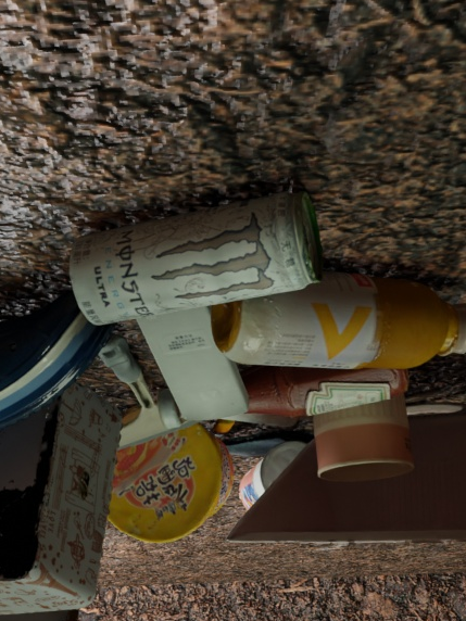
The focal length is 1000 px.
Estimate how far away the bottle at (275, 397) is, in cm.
83.1
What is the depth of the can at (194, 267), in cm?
60.4
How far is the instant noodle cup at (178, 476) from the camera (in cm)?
105.0
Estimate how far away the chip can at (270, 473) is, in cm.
116.0
